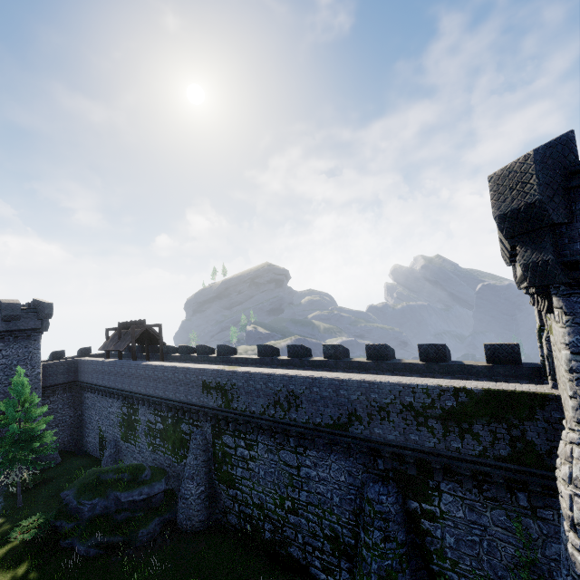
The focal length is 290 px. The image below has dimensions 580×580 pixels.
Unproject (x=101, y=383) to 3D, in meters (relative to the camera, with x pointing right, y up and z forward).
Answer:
(-19.80, -9.83, 30.39)

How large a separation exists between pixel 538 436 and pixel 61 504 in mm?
31845

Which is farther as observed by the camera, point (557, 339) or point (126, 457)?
point (126, 457)

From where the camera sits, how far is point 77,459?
30.9 m

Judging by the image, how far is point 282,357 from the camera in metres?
21.4

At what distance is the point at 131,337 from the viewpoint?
92.5 ft

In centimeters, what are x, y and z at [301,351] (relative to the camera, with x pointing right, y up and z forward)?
(79, -427, 2025)

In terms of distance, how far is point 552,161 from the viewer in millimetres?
6777

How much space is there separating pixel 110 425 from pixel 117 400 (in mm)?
3801

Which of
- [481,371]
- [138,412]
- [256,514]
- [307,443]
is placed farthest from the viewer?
[138,412]

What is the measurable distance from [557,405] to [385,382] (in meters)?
5.45

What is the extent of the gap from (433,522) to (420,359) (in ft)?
22.8

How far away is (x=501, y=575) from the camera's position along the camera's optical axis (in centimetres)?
1034

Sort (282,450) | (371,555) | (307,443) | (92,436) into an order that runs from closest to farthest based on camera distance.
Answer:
1. (371,555)
2. (307,443)
3. (282,450)
4. (92,436)

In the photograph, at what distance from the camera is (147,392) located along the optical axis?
80.7ft

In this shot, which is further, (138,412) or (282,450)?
(138,412)

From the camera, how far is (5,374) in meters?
28.5

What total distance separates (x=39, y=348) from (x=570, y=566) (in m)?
41.0

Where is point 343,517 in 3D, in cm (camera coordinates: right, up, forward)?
(258, -1108, 1409)

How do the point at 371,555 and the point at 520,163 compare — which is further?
the point at 371,555

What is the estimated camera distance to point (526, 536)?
9.95m

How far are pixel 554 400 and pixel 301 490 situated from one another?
1243 centimetres

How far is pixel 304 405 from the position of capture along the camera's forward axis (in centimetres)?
1490
